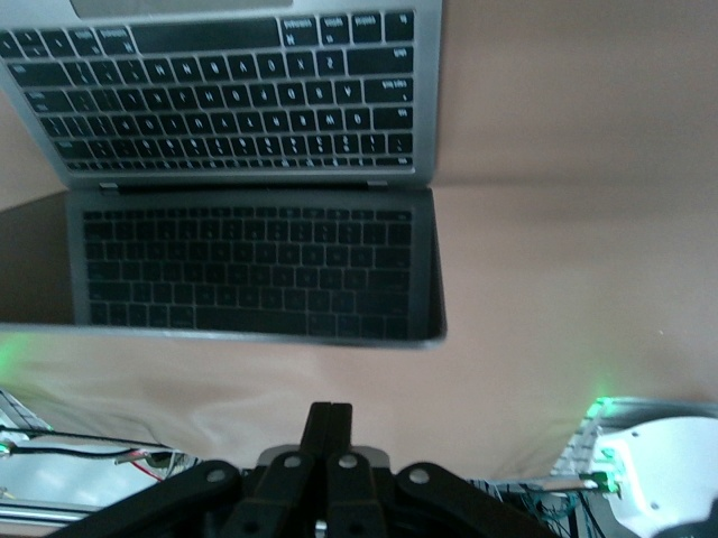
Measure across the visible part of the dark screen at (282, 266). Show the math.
Real size ≈ 20.7 cm
Opposite edges: (71, 266), (439, 266)
Apparent size = 439 - 71 = 368 px
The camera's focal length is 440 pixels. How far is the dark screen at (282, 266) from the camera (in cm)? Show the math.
Depth = focal length × real size / apparent size = 440 × 20.7 / 368 = 24.8 cm
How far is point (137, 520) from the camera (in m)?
0.093
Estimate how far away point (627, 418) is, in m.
0.529
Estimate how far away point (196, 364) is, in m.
0.533
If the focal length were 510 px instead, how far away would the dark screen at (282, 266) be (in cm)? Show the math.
Depth = focal length × real size / apparent size = 510 × 20.7 / 368 = 28.7 cm
